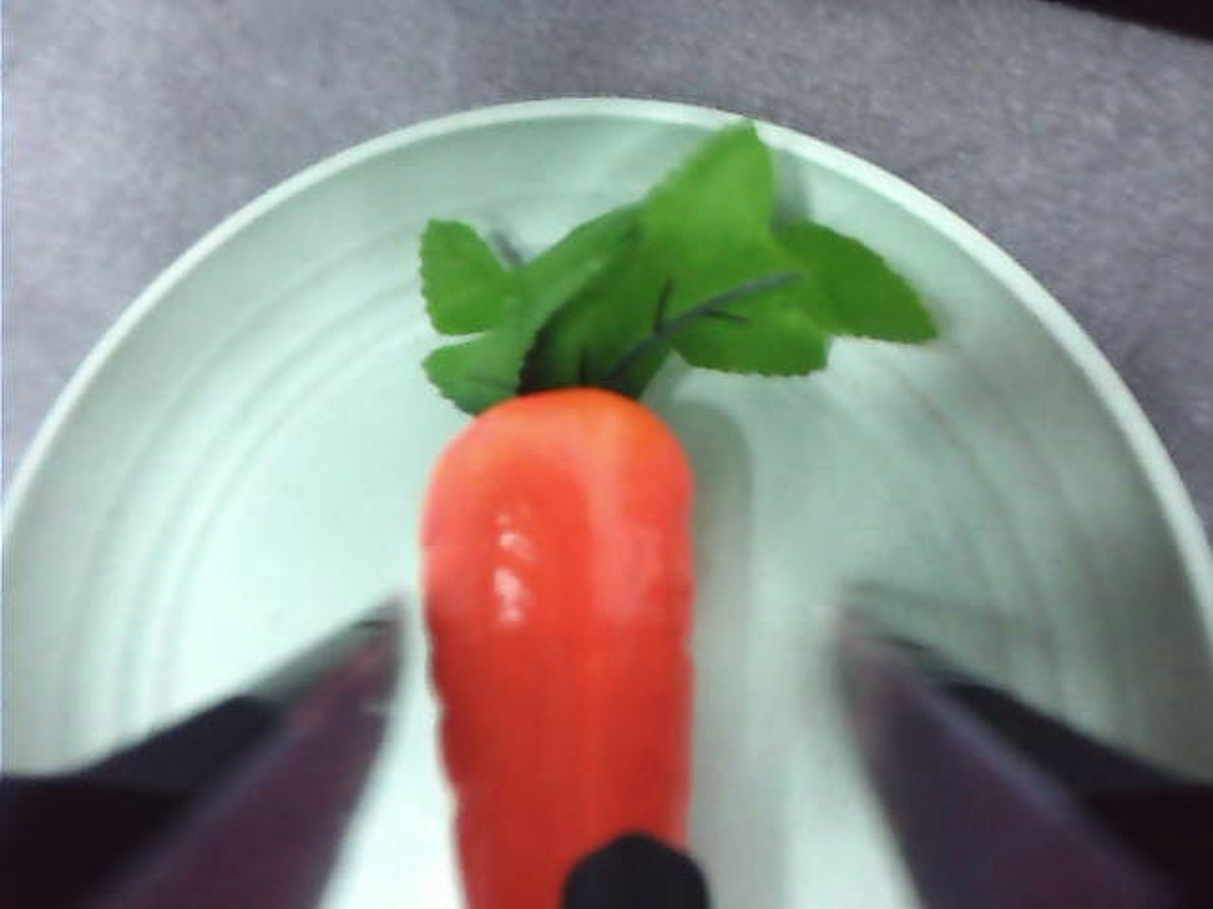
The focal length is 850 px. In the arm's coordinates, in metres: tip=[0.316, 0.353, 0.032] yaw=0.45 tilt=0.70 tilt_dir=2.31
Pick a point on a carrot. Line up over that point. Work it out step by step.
Carrot: pixel (560, 608)
Going straight down, the gripper lands at: (620, 616)
Error right in the picture ~ -0.003 m
Error up in the picture ~ -0.002 m
Picture right, in the arm's axes = (cos(yaw), sin(yaw)) = (cos(0.45), sin(0.45)) = (0.900, 0.435)
Picture up, in the arm's axes = (-sin(yaw), cos(yaw)) = (-0.435, 0.900)
Move = error right * picture right + error up * picture up = -0.003 * (0.900, 0.435) + (-0.002) * (-0.435, 0.900) = (-0.002, -0.003) m
New position = tip + move = (0.316, 0.353) + (-0.002, -0.003) = (0.314, 0.350) m
Length of the move = sqrt((-0.002)**2 + (-0.003)**2) = 0.004 m
Lined up already (within 0.02 m)? 0.004 < 0.02, so yes
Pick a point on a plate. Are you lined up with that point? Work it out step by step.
Plate: pixel (209, 474)
Going straight down, the gripper lands at: (620, 616)
Error right in the picture ~ -0.087 m
Error up in the picture ~ 0.030 m
Picture right, in the arm's axes = (cos(yaw), sin(yaw)) = (cos(0.45), sin(0.45)) = (0.900, 0.435)
Picture up, in the arm's axes = (-sin(yaw), cos(yaw)) = (-0.435, 0.900)
Move = error right * picture right + error up * picture up = -0.087 * (0.900, 0.435) + 0.030 * (-0.435, 0.900) = (-0.091, -0.011) m
New position = tip + move = (0.316, 0.353) + (-0.091, -0.011) = (0.225, 0.342) m
Length of the move = sqrt((-0.091)**2 + (-0.011)**2) = 0.092 m
Lined up (within 0.02 m)? 0.092 >= 0.02, so no
